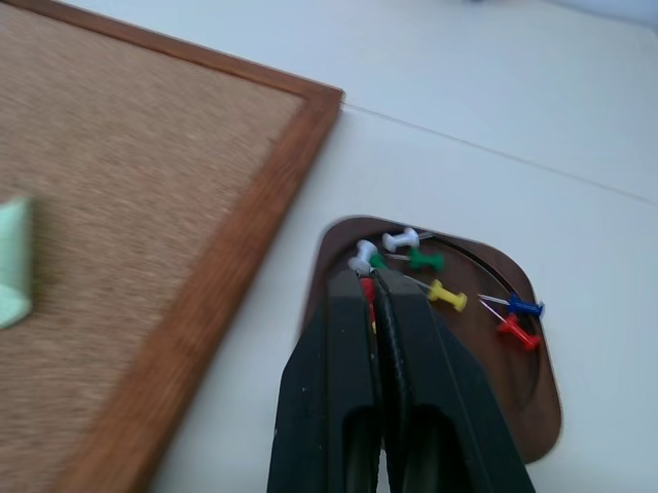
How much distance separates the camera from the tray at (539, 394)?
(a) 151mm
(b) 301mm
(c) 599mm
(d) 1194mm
(a) 151mm
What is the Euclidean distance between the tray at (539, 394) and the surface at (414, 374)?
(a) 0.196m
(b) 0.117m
(b) 0.117m
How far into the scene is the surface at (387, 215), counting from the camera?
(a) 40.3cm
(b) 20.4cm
(b) 20.4cm
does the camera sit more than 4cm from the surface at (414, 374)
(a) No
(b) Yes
(b) Yes
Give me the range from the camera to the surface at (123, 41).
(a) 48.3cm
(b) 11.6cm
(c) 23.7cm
(c) 23.7cm
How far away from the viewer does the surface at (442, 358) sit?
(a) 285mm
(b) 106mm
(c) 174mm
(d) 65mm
(d) 65mm
